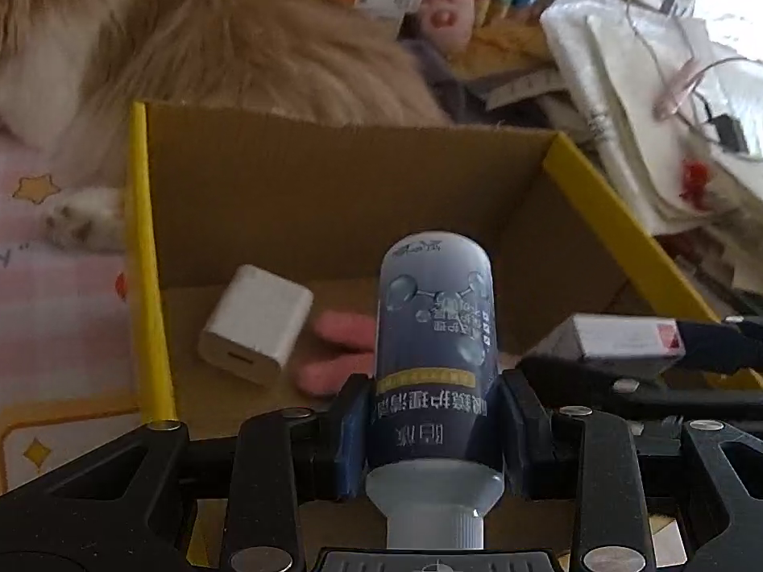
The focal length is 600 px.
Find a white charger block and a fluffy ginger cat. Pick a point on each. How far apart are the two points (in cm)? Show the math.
White charger block: at (256, 327), depth ≈ 27.4 cm
Fluffy ginger cat: at (179, 39), depth ≈ 36.5 cm
Gap across the image ≈ 19.8 cm
Depth gap = 36.5 - 27.4 = 9.1 cm
Total distance = sqrt(gap across the image^2 + depth gap^2) = sqrt(19.8^2 + 9.1^2) = 21.8 cm
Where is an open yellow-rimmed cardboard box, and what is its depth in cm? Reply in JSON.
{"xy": [348, 176], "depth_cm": 30.0}
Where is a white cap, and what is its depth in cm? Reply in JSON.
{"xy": [435, 526], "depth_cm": 10.9}
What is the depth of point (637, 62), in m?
0.611
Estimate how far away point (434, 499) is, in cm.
11.2
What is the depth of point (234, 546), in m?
0.061
